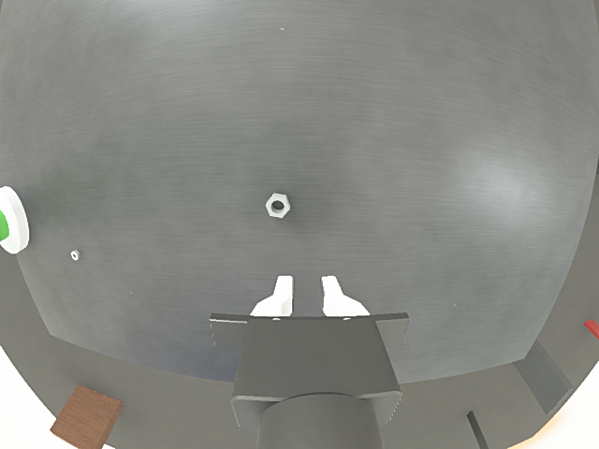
Depth reading at the nut at [275, 211]?
[1] 5.3 in
[2] 8.3 in
2
the surface at [108, 294] further than 5 in from cam
[1] No
[2] Yes
2
How far is it from the surface at [174, 230] over to the nut at [275, 211]?
[1] 3.7 in
[2] 1.8 in
1
How far is the surface at [174, 230] from me, looking through this camera?
[1] 8.8 in
[2] 14.6 in
1
Using depth, how far is the surface at [428, 295] from the surface at [343, 181]?
[1] 47.6 in
[2] 5.6 in
[3] 11.5 in
[4] 23.4 in
2
